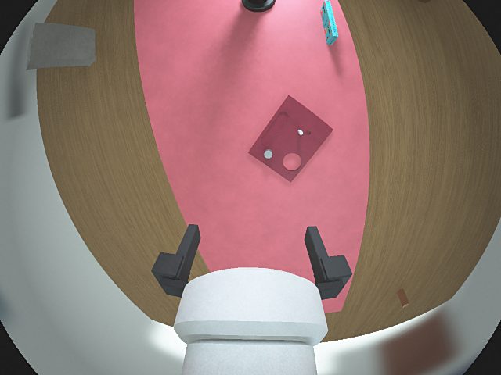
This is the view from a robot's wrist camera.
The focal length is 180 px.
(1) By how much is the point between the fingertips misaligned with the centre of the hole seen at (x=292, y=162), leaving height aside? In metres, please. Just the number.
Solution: 0.06
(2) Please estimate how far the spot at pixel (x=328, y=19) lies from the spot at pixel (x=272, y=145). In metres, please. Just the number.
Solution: 0.37
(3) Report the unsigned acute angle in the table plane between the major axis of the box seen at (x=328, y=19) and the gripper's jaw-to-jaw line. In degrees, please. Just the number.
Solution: 84
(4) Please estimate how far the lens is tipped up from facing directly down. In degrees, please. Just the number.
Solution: 26
